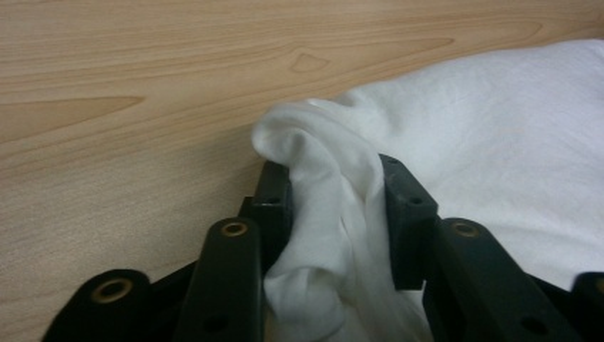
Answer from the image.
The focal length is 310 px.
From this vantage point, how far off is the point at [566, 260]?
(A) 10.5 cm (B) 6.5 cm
A
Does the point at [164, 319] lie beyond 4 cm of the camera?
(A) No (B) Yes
B
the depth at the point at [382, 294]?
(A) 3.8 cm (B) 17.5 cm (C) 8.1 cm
C
